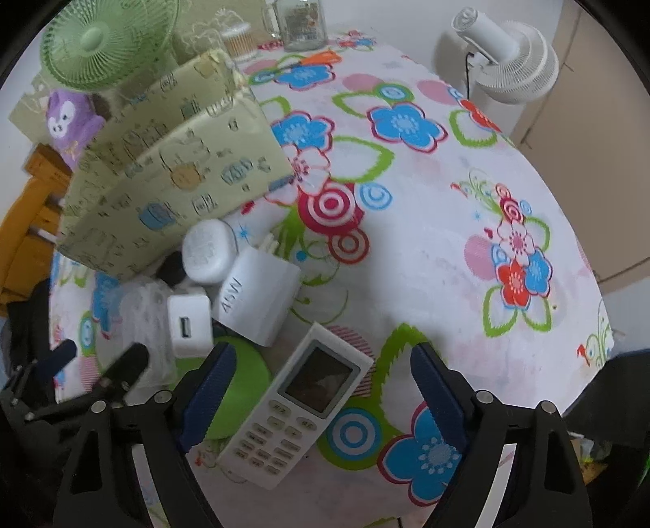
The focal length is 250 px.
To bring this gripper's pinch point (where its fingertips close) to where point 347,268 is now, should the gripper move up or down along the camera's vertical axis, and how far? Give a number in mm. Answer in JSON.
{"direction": "up", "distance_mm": 43}

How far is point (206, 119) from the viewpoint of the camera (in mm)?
113

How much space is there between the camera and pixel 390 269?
0.172 metres

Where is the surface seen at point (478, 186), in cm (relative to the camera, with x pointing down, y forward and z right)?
(-8.3, 18.2, 14.0)

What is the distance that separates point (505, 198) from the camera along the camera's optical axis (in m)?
0.176

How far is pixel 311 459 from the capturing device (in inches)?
5.53

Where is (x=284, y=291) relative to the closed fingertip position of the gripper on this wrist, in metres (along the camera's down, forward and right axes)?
(-0.028, 0.022, -0.025)

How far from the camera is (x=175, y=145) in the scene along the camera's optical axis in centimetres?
11.6

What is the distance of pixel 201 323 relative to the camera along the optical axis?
13.3cm

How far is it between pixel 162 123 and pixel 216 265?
19.4 centimetres

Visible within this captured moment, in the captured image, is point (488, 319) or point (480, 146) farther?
point (480, 146)

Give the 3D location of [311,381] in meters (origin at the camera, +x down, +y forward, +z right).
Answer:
(0.059, 0.134, -0.006)

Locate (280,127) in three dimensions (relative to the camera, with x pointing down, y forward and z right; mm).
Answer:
(-159, 227, -44)

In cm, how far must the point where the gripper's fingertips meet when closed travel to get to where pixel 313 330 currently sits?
1.4

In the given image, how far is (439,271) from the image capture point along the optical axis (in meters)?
0.167

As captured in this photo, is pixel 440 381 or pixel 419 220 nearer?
pixel 440 381

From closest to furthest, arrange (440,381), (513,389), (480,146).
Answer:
(440,381) → (513,389) → (480,146)

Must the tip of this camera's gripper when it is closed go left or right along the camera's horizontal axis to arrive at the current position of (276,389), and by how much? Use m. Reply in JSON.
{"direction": "left", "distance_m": 0.028}

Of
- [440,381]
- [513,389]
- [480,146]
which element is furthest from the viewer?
[480,146]

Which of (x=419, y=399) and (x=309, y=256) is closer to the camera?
(x=419, y=399)

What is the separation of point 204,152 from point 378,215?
0.133 metres

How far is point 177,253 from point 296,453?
0.185 m

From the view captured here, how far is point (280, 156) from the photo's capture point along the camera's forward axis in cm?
16.8

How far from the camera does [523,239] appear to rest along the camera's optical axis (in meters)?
0.163

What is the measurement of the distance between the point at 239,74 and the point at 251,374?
20.7 cm

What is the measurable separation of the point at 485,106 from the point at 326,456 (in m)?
1.165

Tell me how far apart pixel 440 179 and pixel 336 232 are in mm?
105
